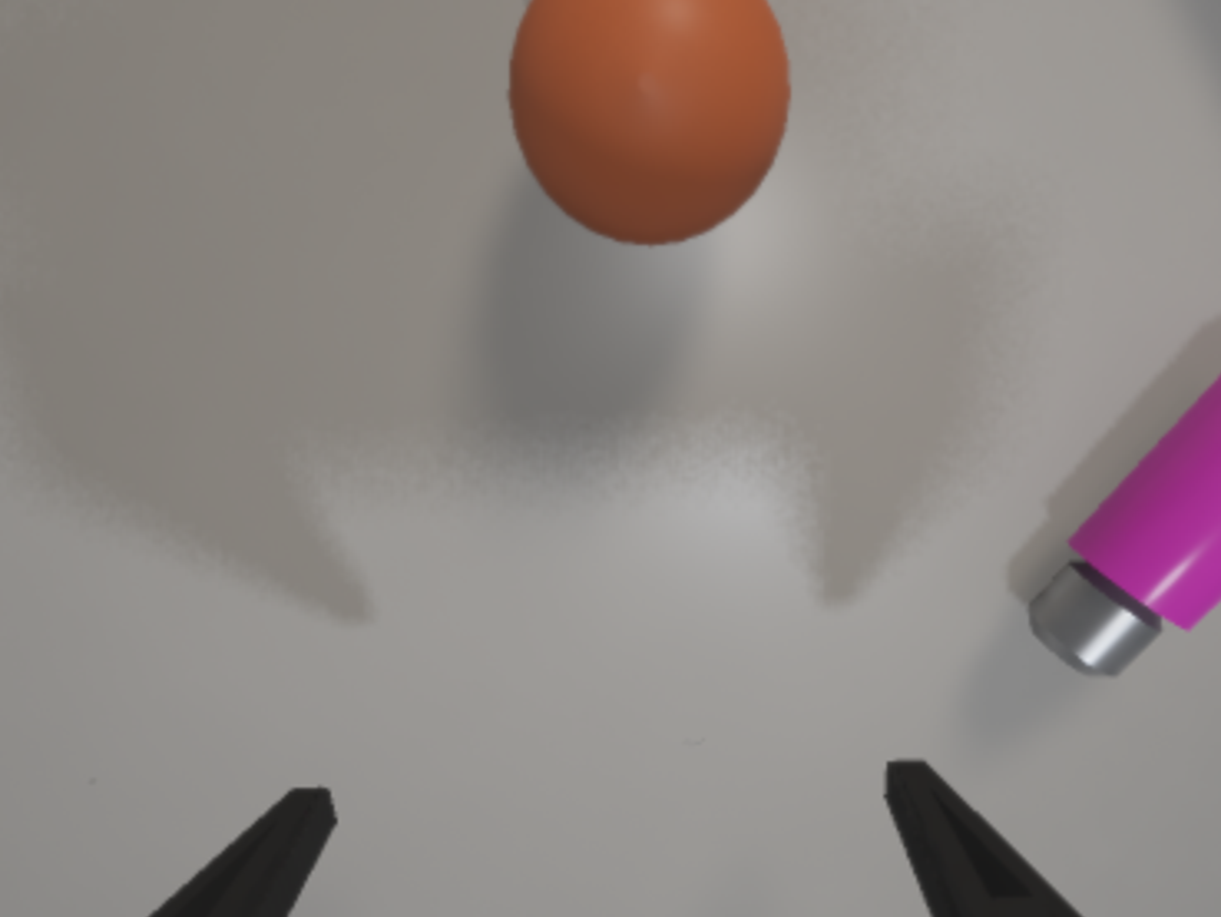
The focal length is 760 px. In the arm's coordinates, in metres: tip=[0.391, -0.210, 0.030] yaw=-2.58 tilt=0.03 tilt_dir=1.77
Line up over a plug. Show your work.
Plug: at (1209, 501)
Going straight down, the gripper lands at: (621, 652)
Offset right in the image ≈ 0.083 m
Offset up in the image ≈ 0.032 m
Image right, in the arm's axes = (cos(yaw), sin(yaw)) = (cos(-2.58), sin(-2.58)) = (-0.846, -0.533)
Image up, in the arm's axes = (-sin(yaw), cos(yaw)) = (0.533, -0.846)
Move = offset right · image right + offset up · image up = 0.083 · (-0.846, -0.533) + 0.032 · (0.533, -0.846) = (-0.053, -0.071) m
Target = tip + move = (0.391, -0.210) + (-0.053, -0.071) = (0.338, -0.281) m
Distance to move = √((-0.053)² + (-0.071)²) = 0.089 m
Already lined up (within 0.02 m)? 0.089 ≥ 0.02, so no
